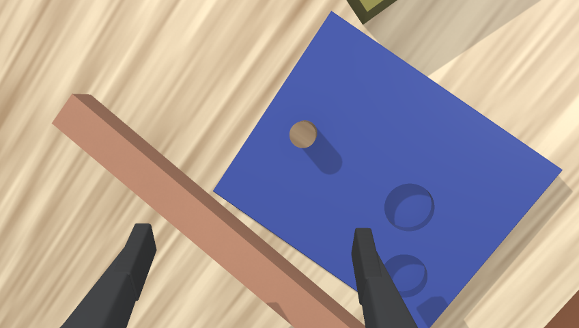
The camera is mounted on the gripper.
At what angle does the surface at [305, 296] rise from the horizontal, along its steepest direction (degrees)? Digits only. 1
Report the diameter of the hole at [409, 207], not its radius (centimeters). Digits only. 2.1
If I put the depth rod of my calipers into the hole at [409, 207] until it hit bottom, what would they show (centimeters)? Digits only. 0.6
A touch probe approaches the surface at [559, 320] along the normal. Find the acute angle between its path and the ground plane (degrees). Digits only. 0
